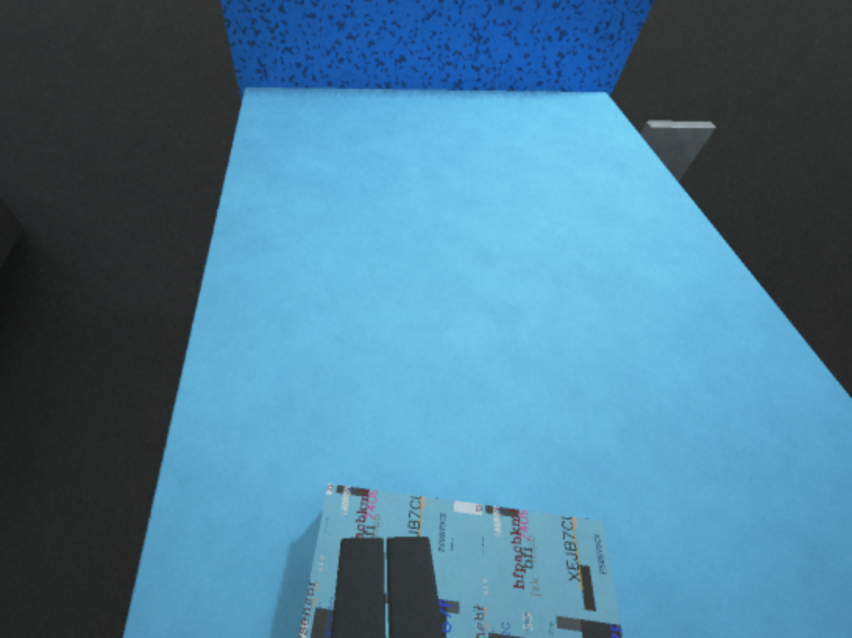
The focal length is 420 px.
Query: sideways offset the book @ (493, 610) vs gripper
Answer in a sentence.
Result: The lateral move that lines the hand up with the book @ (493, 610) is 7.2 cm to the right.
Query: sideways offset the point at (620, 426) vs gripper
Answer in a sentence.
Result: The lateral move that lines the hand up with the point at (620, 426) is 22.0 cm to the right.
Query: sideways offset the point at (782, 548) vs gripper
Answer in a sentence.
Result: The lateral move that lines the hand up with the point at (782, 548) is 31.6 cm to the right.
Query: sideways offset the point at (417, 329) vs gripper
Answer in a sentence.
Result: The lateral move that lines the hand up with the point at (417, 329) is 3.9 cm to the right.
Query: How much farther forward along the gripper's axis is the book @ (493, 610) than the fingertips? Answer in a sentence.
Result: In the gripper's forward direction, the gap from the tips to the book @ (493, 610) measures 9.4 cm.
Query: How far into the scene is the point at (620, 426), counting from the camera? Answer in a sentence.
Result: The distance between the lens and the point at (620, 426) is 38.7 cm.
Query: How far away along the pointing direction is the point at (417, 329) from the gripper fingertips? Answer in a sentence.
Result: In the gripper's forward direction, the gap from the tips to the point at (417, 329) measures 32.0 cm.
